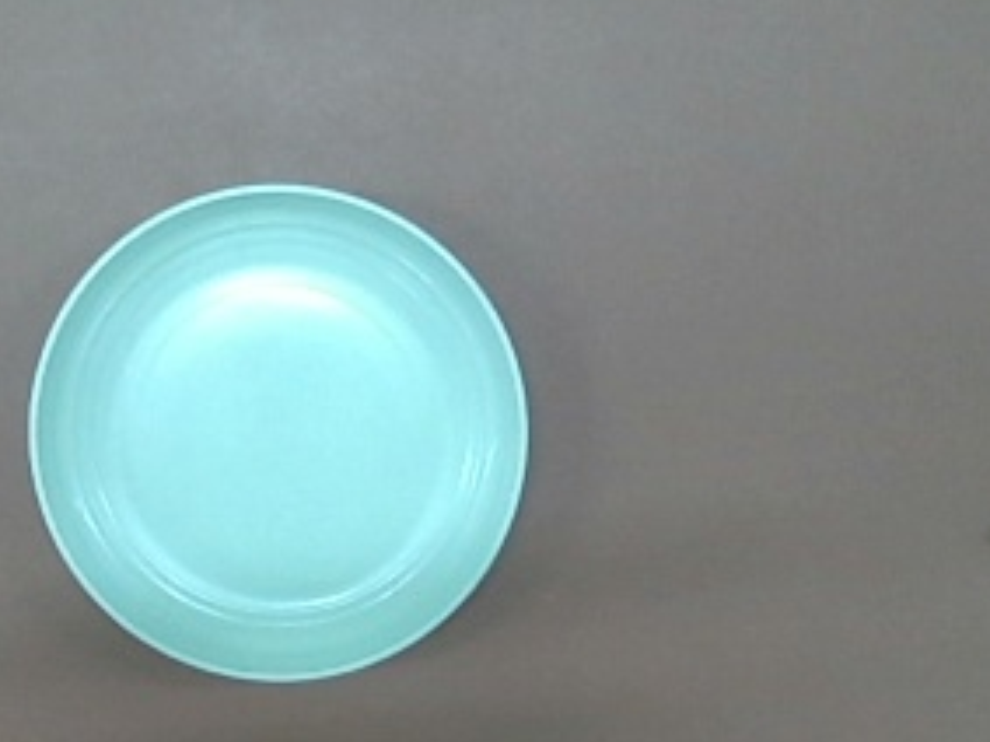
| the green plate breadth | 19.9 centimetres |
| the green plate distance to camera | 56.0 centimetres |
